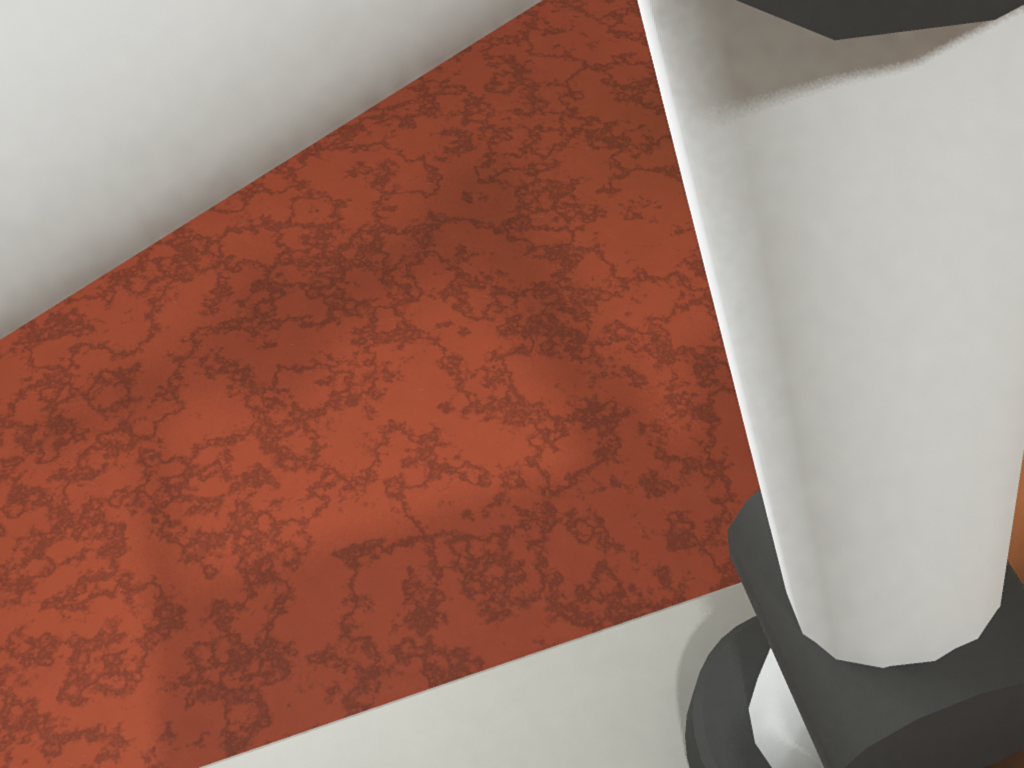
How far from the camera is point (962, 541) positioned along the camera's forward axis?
265 millimetres

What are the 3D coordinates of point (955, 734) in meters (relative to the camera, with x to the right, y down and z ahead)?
(0.151, 0.119, 0.341)

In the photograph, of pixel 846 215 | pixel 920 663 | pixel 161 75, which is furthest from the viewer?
pixel 920 663

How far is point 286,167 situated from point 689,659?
58.64 inches

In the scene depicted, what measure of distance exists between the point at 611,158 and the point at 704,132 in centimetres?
170.7

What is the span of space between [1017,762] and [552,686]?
0.21 meters

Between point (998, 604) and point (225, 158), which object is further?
point (998, 604)

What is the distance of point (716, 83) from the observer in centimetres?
15.8

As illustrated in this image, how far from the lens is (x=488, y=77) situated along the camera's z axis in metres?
2.01

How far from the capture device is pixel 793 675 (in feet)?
1.20

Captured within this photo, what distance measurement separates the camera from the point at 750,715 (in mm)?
461

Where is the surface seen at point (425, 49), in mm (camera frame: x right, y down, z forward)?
(-12, -47, 140)

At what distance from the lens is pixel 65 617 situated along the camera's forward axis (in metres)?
1.23

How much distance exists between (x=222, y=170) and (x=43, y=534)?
1.30 meters

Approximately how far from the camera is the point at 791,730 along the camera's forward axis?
415 millimetres

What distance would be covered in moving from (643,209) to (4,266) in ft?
5.37

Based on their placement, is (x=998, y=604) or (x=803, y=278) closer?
(x=803, y=278)

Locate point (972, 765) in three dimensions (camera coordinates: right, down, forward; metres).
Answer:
(0.173, 0.143, 0.377)

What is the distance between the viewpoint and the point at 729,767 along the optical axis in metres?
0.45

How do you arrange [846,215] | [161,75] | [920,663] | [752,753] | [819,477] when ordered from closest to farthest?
[161,75]
[846,215]
[819,477]
[920,663]
[752,753]

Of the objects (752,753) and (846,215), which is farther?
(752,753)

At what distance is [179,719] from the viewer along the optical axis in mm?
1142

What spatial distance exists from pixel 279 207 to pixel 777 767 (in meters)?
1.48
